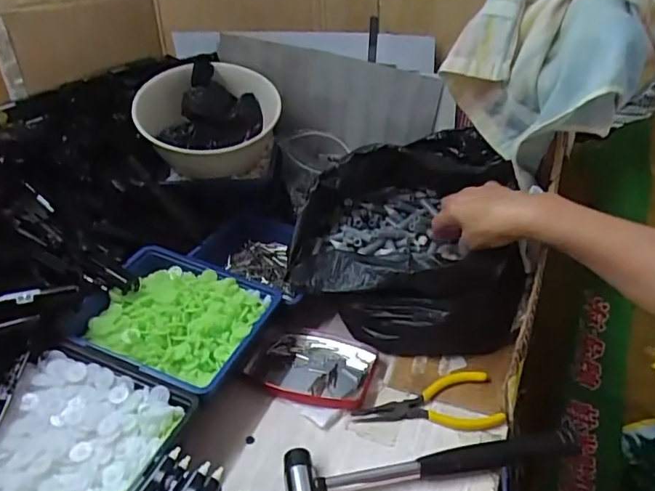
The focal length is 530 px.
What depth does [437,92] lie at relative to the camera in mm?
644

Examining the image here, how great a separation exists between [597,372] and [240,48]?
570 mm

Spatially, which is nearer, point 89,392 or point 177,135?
point 89,392

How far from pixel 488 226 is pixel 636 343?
0.25 meters

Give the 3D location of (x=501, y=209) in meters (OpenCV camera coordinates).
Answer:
(0.155, -0.032, 0.471)

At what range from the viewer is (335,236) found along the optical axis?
0.59 m

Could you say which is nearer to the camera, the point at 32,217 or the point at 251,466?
the point at 251,466

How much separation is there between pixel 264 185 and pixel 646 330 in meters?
0.45

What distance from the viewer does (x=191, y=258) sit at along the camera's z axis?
1.855 feet

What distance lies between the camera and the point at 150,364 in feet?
1.51

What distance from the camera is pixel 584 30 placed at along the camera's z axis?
46.3 centimetres

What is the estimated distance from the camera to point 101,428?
0.40m

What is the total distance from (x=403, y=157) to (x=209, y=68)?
0.28 metres

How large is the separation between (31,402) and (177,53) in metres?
0.51

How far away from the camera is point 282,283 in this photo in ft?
1.86

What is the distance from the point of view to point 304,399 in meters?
0.47

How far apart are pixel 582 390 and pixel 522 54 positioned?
0.40m

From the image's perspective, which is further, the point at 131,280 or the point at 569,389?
the point at 569,389

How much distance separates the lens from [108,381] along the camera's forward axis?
0.43 meters

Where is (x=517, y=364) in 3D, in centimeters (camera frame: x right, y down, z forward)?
(17.0, 10.7, 47.5)

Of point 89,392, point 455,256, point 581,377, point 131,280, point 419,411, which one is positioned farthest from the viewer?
point 581,377

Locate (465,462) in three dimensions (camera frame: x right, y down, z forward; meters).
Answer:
(0.109, 0.171, 0.418)

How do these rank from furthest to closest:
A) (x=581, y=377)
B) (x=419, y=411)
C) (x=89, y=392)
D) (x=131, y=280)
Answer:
(x=581, y=377) → (x=131, y=280) → (x=419, y=411) → (x=89, y=392)
